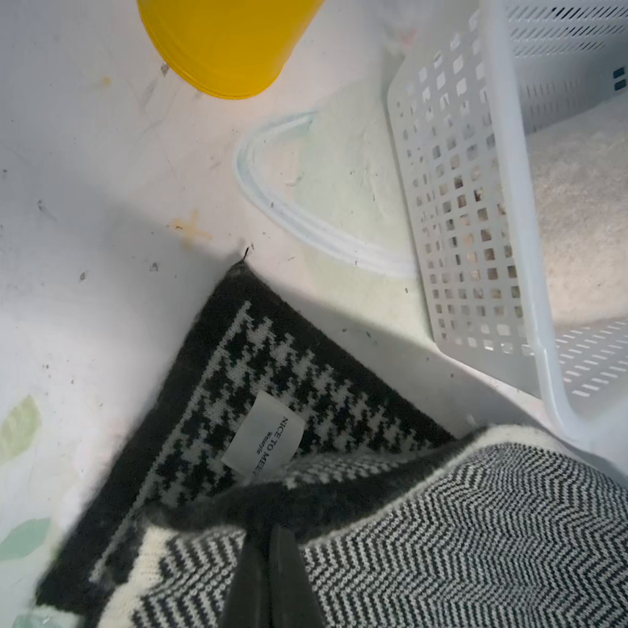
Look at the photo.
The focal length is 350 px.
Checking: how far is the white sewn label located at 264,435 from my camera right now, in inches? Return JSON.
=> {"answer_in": 9.0}
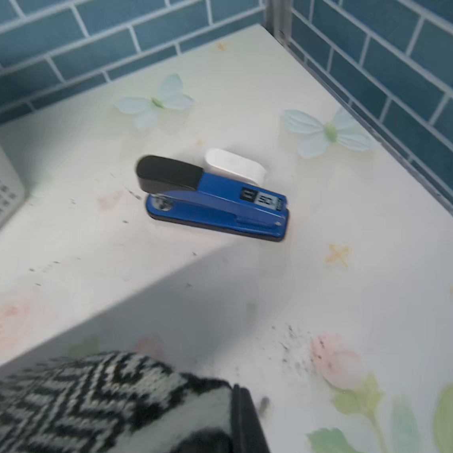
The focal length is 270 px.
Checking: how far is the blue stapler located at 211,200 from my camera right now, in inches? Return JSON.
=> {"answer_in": 9.9}
